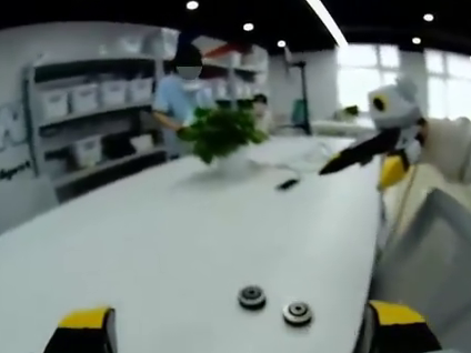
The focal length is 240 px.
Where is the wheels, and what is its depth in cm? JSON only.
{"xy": [252, 299], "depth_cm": 33.5}
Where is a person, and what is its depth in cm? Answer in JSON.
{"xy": [178, 93], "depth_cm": 160.6}
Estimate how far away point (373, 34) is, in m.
3.551
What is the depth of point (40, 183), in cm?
91.3
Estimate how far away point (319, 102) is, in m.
4.813
